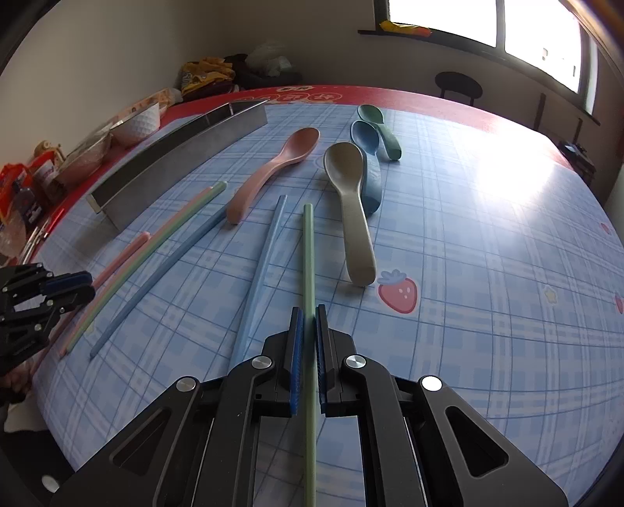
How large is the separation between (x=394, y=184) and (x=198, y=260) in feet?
0.584

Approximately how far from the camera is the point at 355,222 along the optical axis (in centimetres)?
14.7

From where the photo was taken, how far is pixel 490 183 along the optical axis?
19.8cm

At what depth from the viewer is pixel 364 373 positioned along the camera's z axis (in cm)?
6.9

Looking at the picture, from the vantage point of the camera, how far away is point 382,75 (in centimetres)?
92.3

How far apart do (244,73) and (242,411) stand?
1.238 metres

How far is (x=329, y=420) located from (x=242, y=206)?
0.516 feet

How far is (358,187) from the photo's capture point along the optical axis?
173 mm

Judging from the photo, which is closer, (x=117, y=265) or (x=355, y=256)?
(x=355, y=256)

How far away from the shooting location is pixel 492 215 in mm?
168

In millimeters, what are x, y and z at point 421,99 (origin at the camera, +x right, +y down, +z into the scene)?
(253, -355, 406)

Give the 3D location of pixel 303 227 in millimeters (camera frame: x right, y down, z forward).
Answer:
(-3, -23, 176)

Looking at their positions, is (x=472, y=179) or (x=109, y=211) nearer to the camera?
(x=109, y=211)

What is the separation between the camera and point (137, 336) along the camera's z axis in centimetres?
13.0

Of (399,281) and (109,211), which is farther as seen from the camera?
(109,211)

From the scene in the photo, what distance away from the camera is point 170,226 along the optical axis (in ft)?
0.621

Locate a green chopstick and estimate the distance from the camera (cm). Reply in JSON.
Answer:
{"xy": [309, 257], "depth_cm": 15.5}

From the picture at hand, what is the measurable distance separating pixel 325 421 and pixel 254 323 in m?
0.067
